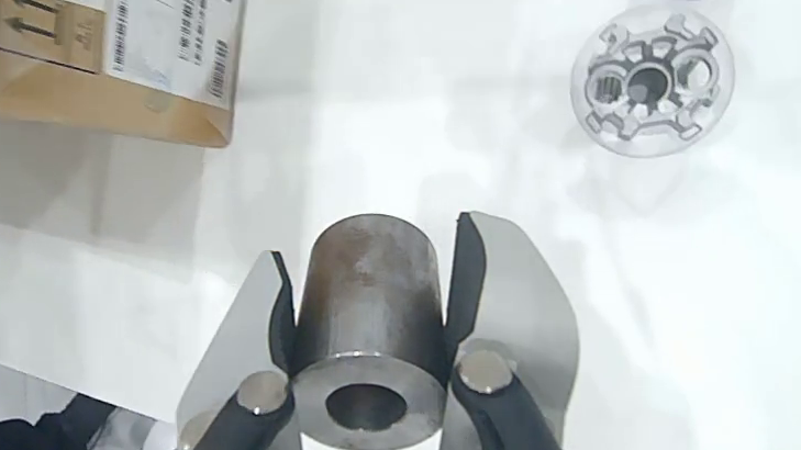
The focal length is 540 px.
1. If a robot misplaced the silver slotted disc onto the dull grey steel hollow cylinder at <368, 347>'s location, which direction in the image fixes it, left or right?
Right.
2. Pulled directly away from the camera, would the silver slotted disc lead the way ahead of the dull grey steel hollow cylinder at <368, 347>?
Yes.
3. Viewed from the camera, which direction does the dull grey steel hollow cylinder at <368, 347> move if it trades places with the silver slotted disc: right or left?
Right.
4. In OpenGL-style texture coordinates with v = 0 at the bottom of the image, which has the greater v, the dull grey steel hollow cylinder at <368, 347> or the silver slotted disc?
The silver slotted disc.
